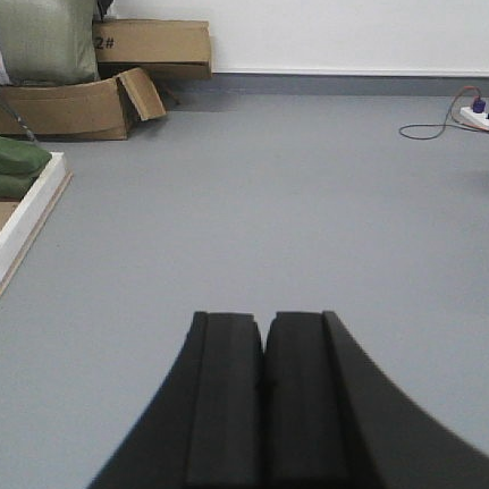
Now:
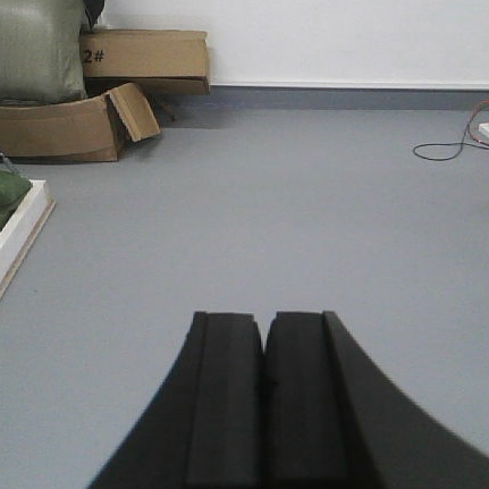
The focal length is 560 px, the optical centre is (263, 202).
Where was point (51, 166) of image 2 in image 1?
[66, 143]
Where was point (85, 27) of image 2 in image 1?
[97, 17]
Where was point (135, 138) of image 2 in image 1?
[143, 118]
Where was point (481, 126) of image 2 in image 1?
[463, 109]
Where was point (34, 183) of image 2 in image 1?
[53, 154]
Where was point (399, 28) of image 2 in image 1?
[387, 19]
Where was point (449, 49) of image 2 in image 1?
[434, 38]
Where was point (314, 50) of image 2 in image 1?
[309, 39]
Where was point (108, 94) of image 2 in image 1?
[118, 77]
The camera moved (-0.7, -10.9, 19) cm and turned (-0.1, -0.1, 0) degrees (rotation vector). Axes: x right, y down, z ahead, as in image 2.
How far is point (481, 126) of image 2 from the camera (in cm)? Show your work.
Same point in image 1: (463, 109)
Lens distortion: small
With the camera's turn undone = (463, 109) rotated by (0.1, 0.1, 0) degrees = (464, 108)
Shift in y = 108 − 126 = -18 px
Pixels from centre = 108 − 202 = -94 px
Depth = (focal length × move down − pixels from centre × move ahead) ÷ shift = (560 × (-10.9) − (-94) × 19) ÷ (-18) = (-6104 − (-1786)) ÷ (-18) = -4318 ÷ (-18) = 239.9 cm
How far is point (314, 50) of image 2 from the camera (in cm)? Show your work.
Same point in image 1: (309, 39)
Lens distortion: small
With the camera's turn undone = (309, 39) rotated by (0.1, 0.1, 0) degrees = (310, 38)
Shift in y = 38 − 50 = -12 px
Pixels from centre = 38 − 202 = -164 px
Depth = (focal length × move down − pixels from centre × move ahead) ÷ shift = (560 × (-10.9) − (-164) × 19) ÷ (-12) = (-6104 − (-3116)) ÷ (-12) = -2988 ÷ (-12) = 249.0 cm
